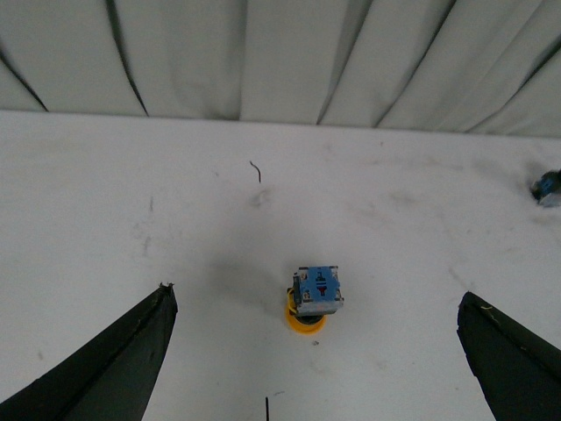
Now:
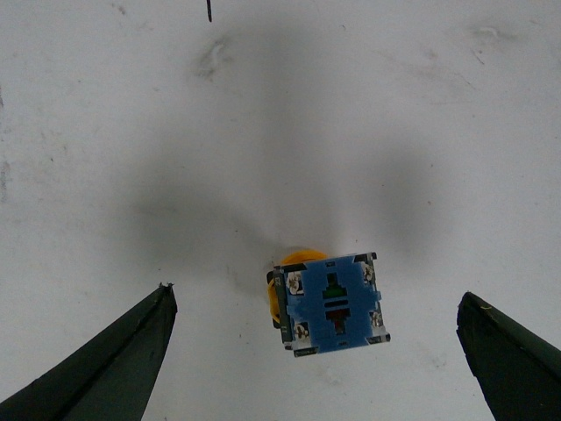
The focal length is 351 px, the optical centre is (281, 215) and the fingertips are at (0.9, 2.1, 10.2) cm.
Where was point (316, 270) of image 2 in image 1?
[313, 270]
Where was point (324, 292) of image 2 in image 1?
[316, 278]
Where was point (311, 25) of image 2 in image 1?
[311, 188]
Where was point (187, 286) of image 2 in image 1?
[236, 310]
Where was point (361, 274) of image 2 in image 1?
[331, 273]
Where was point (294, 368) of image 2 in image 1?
[296, 360]
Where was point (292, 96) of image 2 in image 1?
[299, 218]
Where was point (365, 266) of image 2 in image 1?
[333, 270]
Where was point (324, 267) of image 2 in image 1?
[316, 269]
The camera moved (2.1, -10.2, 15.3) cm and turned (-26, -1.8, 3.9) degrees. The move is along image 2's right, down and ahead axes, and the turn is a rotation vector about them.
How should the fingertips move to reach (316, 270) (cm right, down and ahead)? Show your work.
Same point in image 1: (313, 270)
Lens distortion: small
With the camera's turn undone = (313, 270) rotated by (26, 1.8, -3.9) degrees = (324, 104)
Disparity in y = 104 - 270 = -166 px
Pixels from centre = 104 - 215 = -111 px
Depth = (focal length * move down - pixels from centre * move ahead) / disparity = (351 * (-10.2) - (-111) * 15.3) / (-166) = (-3580.2 - (-1698.3)) / (-166) = -1881.9 / (-166) = 11.3 cm
Right of the camera = (x - centre x) * depth / focal length = (316 - 281) * 11.3 / 351 = 1.1 cm
Down from the camera = (y - centre y) * depth / focal length = (270 - 215) * 11.3 / 351 = 1.8 cm
Offset = (right, down, depth) - fingertips = (1.1, 1.8, 11.3) - (0.9, 2.1, 10.2) = (0.2, -0.3, 1.1) cm
Is that point where the fingertips would close? maybe
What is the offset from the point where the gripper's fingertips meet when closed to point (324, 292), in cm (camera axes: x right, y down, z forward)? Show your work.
Same point in image 1: (316, 278)
Lens distortion: small
With the camera's turn undone = (316, 278) rotated by (26, 1.8, -3.9) degrees = (327, 112)
Disparity in y = 112 - 292 = -180 px
Pixels from centre = 112 - 215 = -103 px
Depth = (focal length * move down - pixels from centre * move ahead) / disparity = (351 * (-10.2) - (-103) * 15.3) / (-180) = (-3580.2 - (-1575.9)) / (-180) = -2004.3 / (-180) = 11.1 cm
Right of the camera = (x - centre x) * depth / focal length = (324 - 281) * 11.1 / 351 = 1.4 cm
Down from the camera = (y - centre y) * depth / focal length = (292 - 215) * 11.1 / 351 = 2.4 cm
Offset = (right, down, depth) - fingertips = (1.4, 2.4, 11.1) - (0.9, 2.1, 10.2) = (0.5, 0.3, 0.9) cm
Is that point where the fingertips would close? maybe
